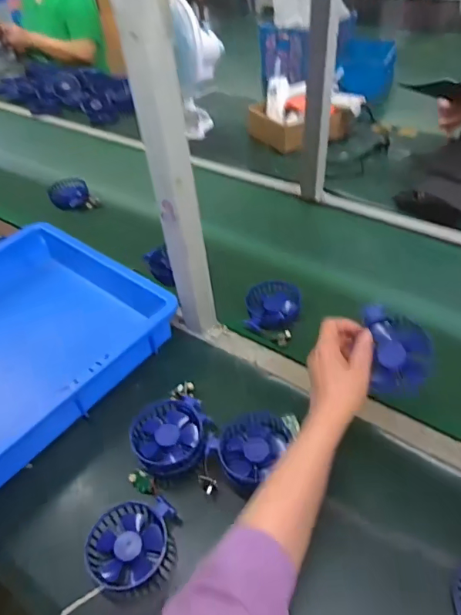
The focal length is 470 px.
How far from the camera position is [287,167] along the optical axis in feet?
3.67

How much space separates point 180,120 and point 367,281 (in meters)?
0.48

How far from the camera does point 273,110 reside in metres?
1.23

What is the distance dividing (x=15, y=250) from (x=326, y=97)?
25.20 inches

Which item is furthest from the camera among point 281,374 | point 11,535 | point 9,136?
point 9,136

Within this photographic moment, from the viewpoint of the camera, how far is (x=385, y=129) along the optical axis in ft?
4.16

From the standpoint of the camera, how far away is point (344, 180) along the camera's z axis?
3.557 ft

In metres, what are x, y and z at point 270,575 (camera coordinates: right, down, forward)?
(0.036, 0.240, 0.417)

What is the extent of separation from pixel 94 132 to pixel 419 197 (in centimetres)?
96.9

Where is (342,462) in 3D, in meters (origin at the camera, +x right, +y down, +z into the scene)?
(0.137, 0.189, 0.568)

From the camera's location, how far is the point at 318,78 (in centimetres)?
84.6

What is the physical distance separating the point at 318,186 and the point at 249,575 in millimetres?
777

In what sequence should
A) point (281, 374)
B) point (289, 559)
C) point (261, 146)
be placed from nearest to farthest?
point (289, 559) < point (281, 374) < point (261, 146)

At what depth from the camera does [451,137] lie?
3.348ft

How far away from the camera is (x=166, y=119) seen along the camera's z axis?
1.691ft

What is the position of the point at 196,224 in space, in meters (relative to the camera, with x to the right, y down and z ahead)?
(-0.045, -0.111, 0.626)

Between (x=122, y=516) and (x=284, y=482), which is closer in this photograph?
(x=284, y=482)

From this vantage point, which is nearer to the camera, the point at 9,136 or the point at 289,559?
the point at 289,559

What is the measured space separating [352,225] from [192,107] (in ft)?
2.02

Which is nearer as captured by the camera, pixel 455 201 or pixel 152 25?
pixel 152 25

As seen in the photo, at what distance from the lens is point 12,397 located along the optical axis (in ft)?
2.79

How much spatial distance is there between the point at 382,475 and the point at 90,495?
1.257 feet

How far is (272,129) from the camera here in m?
1.16
